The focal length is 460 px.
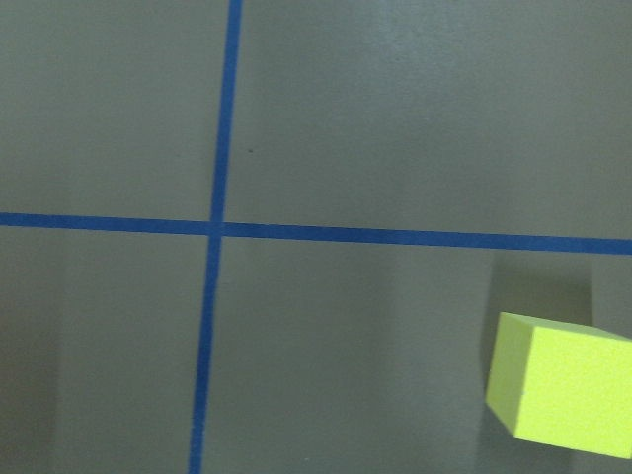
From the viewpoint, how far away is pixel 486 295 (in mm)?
296

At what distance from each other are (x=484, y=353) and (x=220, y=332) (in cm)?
17.5

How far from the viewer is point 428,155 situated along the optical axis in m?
0.298

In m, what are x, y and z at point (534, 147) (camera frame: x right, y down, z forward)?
(0.141, -0.057, 0.293)

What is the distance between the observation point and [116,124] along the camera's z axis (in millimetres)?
313

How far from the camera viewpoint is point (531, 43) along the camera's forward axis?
11.56 inches

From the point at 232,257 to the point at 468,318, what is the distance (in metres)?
0.161

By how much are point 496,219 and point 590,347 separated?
0.097 m

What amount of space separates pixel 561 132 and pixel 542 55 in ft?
0.168

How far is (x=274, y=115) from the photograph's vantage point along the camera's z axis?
30.5 centimetres

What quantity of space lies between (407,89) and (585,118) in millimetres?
115

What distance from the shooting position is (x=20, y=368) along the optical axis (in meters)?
0.318

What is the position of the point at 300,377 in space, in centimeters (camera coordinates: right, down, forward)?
(-1.0, 9.5, 30.4)

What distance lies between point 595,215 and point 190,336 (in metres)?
0.278

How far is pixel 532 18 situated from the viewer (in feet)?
0.963

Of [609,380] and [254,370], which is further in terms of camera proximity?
[254,370]

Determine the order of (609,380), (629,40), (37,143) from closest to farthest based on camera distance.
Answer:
(609,380) < (629,40) < (37,143)

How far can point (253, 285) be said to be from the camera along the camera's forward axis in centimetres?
30.6

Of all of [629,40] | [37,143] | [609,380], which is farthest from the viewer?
[37,143]

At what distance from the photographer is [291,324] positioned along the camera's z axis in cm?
30.5

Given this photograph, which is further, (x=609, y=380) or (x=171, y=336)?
(x=171, y=336)

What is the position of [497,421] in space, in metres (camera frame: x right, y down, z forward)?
(0.118, 0.121, 0.296)
